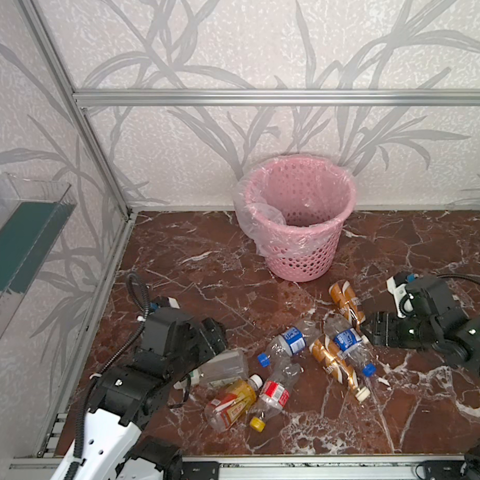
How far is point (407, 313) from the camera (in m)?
0.72
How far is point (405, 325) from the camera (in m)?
0.71
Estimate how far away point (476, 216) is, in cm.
123.1
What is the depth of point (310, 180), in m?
1.05
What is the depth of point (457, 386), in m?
0.88
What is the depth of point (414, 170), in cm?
118.5
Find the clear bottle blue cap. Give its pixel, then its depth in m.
(292, 341), 0.891 m
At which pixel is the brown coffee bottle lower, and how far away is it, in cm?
(322, 348), 87.3 cm
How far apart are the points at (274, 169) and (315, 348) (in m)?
0.46
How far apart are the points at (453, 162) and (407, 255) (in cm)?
32.3
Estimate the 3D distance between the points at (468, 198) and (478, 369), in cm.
85.3
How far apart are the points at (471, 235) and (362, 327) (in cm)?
59.6
